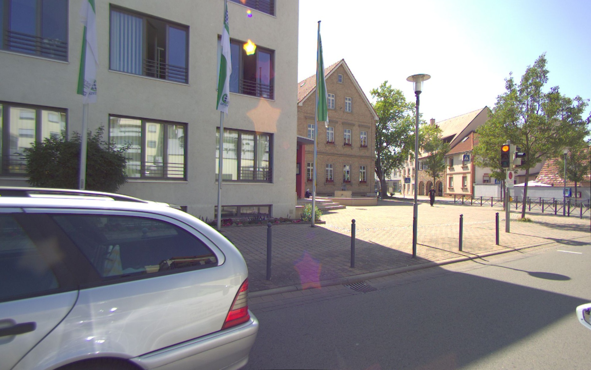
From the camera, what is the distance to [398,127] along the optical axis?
4812 centimetres

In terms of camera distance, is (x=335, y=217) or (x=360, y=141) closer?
(x=335, y=217)

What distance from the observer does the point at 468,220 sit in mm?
13773

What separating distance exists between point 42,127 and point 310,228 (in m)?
8.45

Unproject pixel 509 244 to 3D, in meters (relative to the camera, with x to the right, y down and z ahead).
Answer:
(5.87, 1.51, 8.39)

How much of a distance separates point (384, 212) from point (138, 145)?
472 inches

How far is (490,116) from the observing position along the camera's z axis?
52.7ft

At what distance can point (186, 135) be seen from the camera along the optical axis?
10.5 m

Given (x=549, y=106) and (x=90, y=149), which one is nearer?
(x=90, y=149)

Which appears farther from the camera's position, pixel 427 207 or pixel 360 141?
pixel 360 141

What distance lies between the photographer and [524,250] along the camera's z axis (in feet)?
26.1

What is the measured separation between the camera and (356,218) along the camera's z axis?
1310 cm

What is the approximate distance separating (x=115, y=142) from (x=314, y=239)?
7111mm

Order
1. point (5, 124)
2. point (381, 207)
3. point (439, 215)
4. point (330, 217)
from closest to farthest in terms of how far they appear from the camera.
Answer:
1. point (5, 124)
2. point (330, 217)
3. point (439, 215)
4. point (381, 207)

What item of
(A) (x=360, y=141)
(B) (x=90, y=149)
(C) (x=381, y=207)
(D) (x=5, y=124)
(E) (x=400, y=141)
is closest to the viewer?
(B) (x=90, y=149)

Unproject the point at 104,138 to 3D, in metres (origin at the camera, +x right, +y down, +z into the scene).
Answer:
(-5.95, -1.44, 9.34)

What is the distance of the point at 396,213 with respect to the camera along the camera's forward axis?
1611 cm

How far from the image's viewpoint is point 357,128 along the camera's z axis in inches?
1439

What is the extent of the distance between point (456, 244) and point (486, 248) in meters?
0.87

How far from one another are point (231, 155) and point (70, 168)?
5.42 metres

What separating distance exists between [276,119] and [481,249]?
8382 millimetres

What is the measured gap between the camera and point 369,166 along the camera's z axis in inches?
1481

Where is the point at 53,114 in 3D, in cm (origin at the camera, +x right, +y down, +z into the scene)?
(-726, -206, 900)
